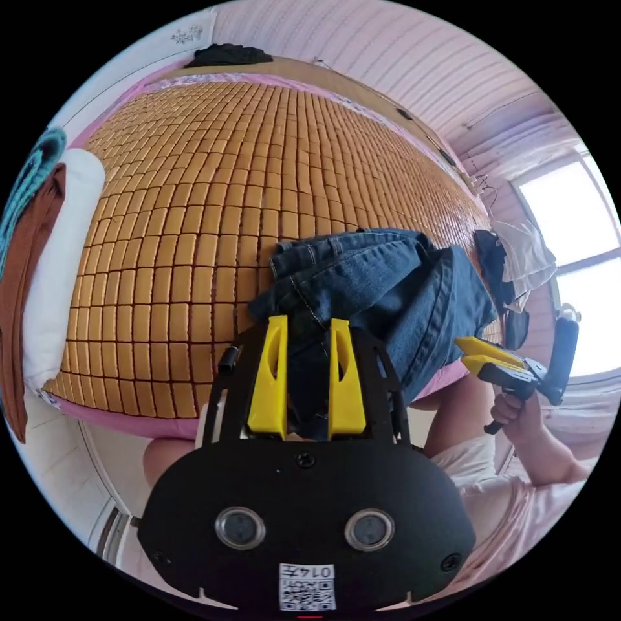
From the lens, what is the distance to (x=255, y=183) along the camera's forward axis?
0.730 ft

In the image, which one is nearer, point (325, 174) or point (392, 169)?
point (325, 174)

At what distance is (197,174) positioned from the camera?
0.609 ft

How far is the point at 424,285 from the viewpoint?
23.6cm

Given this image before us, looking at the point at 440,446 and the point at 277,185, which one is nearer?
the point at 277,185

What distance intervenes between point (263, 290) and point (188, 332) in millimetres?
101

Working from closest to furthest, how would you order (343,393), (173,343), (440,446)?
1. (343,393)
2. (173,343)
3. (440,446)

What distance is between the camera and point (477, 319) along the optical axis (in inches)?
13.77

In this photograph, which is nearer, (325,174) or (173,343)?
(173,343)

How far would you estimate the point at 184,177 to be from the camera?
0.579 feet

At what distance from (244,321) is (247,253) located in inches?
3.33

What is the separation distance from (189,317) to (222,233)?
112 mm

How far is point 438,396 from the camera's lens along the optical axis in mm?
516

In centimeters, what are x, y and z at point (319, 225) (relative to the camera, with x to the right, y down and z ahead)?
(0.7, -14.0, 25.7)

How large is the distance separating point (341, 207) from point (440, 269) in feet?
0.65

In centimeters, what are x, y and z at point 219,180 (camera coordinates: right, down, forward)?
(-14.0, -20.0, 20.0)

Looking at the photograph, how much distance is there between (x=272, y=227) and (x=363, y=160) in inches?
13.41

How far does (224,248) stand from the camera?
0.20 metres

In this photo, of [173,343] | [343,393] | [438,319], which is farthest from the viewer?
[438,319]

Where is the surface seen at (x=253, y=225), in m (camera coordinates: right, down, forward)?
(-0.082, -0.122, 0.215)

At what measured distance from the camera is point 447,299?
0.782ft

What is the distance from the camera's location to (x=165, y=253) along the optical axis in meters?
0.17

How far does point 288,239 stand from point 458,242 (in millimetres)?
646
